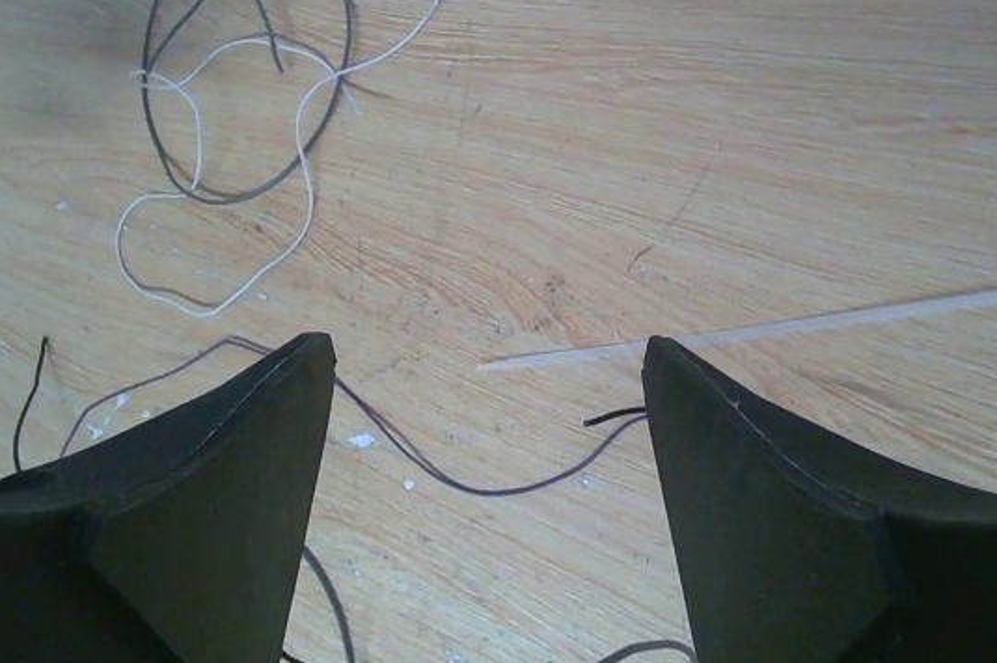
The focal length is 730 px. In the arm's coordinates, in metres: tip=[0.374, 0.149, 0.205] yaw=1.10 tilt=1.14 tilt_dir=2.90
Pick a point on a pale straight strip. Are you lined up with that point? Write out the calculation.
Pale straight strip: pixel (962, 302)
Going straight down, the gripper lands at: (691, 389)
Offset right in the picture ~ 0.105 m
Offset up in the picture ~ 0.030 m
Picture right, in the arm's axes = (cos(yaw), sin(yaw)) = (cos(1.10), sin(1.10)) = (0.454, 0.891)
Picture up, in the arm's axes = (-sin(yaw), cos(yaw)) = (-0.891, 0.454)
Move = offset right * picture right + offset up * picture up = 0.105 * (0.454, 0.891) + 0.030 * (-0.891, 0.454) = (0.021, 0.107) m
Goal = tip + move = (0.374, 0.149) + (0.021, 0.107) = (0.395, 0.256) m
Length of the move = sqrt(0.021**2 + 0.107**2) = 0.109 m
Lined up (within 0.02 m)? 0.109 >= 0.02, so no
